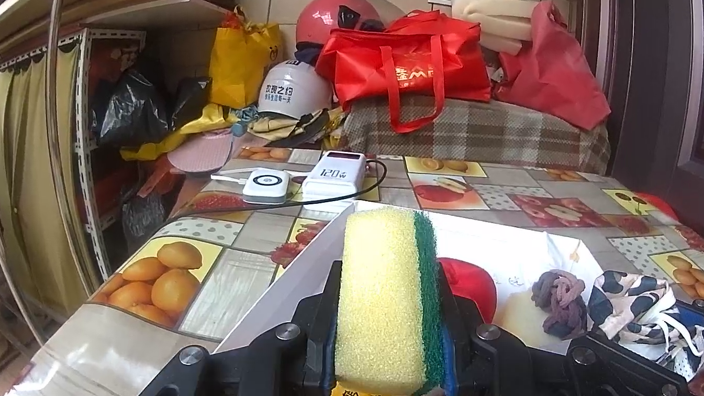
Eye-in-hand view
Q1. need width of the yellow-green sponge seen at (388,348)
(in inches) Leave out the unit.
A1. 1.1

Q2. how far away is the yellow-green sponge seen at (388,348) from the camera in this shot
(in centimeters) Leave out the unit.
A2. 7.8

